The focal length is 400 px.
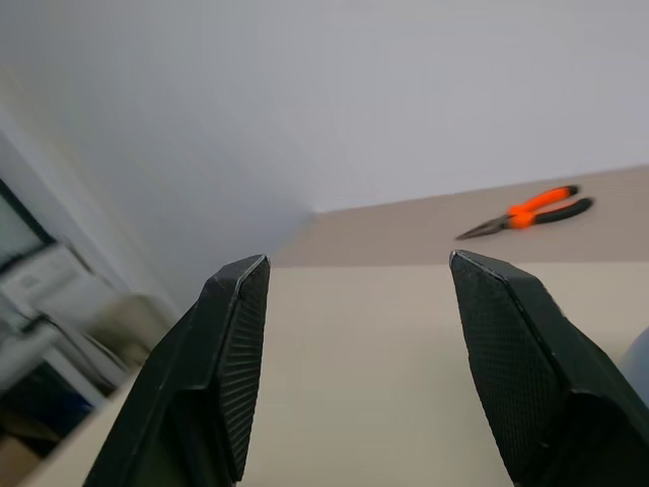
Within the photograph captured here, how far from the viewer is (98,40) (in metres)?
0.853

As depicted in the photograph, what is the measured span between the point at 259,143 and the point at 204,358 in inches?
31.45

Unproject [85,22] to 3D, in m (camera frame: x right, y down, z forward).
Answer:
(-0.503, -0.475, 0.843)

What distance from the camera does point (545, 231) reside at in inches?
17.93

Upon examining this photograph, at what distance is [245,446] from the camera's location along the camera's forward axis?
0.245ft

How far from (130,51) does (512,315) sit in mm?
978

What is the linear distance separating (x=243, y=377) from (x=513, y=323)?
0.048 m

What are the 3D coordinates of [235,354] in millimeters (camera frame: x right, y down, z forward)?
(-14, 19, 67)

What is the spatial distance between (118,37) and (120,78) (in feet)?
0.288

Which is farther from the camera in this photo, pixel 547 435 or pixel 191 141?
pixel 191 141

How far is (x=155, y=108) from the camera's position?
88.2cm

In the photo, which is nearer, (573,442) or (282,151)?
(573,442)

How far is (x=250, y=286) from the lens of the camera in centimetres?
8.0

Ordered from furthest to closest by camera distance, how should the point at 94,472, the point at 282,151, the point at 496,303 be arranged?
the point at 282,151 → the point at 496,303 → the point at 94,472

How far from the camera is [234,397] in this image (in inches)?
2.60

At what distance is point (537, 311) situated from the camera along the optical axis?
0.067 m

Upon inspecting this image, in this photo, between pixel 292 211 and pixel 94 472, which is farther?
pixel 292 211

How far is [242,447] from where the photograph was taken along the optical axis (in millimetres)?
72

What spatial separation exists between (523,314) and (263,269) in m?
0.054

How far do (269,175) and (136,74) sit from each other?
1.205 ft

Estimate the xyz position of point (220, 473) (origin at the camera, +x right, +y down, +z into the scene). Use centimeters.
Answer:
(-1.7, 3.8, 6.6)

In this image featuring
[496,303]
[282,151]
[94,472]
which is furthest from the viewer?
[282,151]

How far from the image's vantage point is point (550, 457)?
62 mm
